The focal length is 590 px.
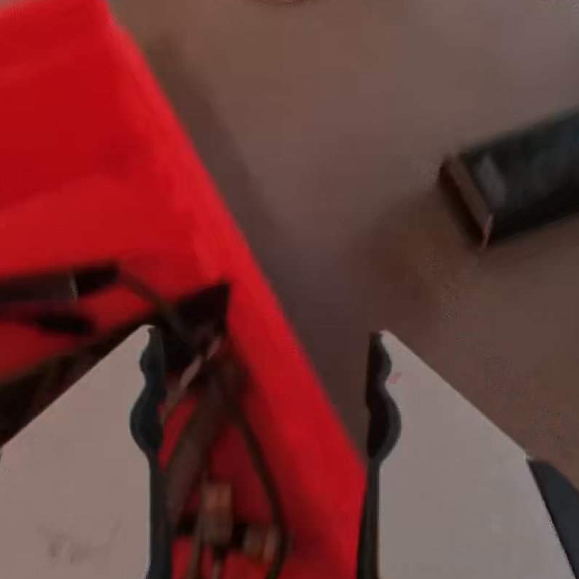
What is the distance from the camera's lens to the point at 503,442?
0.307 ft

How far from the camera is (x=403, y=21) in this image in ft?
1.305

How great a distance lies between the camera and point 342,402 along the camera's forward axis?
0.292 meters

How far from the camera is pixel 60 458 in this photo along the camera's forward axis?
8.7 cm

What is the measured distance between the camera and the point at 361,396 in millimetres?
292

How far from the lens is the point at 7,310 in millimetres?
274

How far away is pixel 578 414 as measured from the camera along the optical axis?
28.8 centimetres
